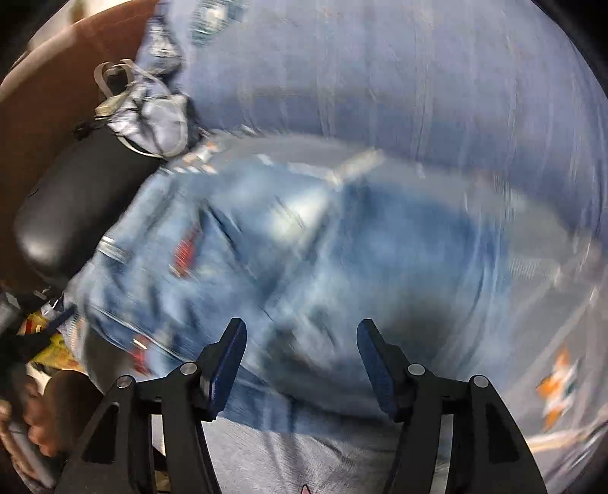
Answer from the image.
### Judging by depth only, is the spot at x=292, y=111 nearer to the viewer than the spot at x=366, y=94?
no

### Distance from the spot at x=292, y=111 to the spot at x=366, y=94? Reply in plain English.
Taking depth into account, the spot at x=366, y=94 and the spot at x=292, y=111 are 5.8 in apart.

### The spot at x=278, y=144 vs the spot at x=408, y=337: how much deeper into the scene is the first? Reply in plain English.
The difference in camera distance, the spot at x=278, y=144 minus the spot at x=408, y=337, is 9.1 in.

